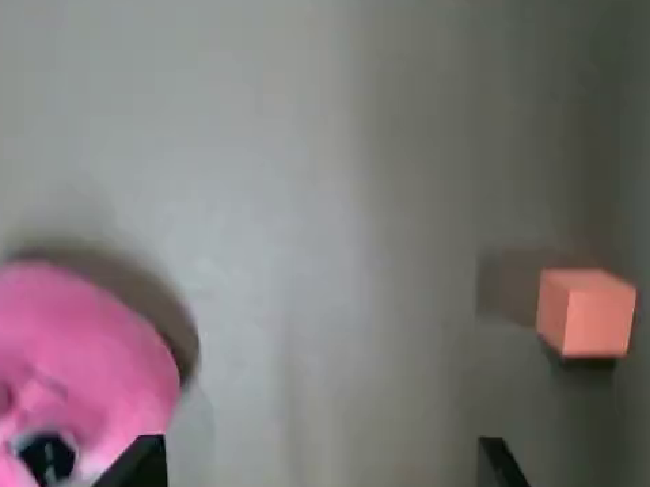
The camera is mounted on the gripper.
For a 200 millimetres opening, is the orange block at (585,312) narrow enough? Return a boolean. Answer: True
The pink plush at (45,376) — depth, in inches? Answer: 14.8 inches
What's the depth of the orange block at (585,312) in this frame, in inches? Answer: 18.0 inches
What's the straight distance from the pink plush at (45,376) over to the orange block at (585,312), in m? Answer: 0.433 metres
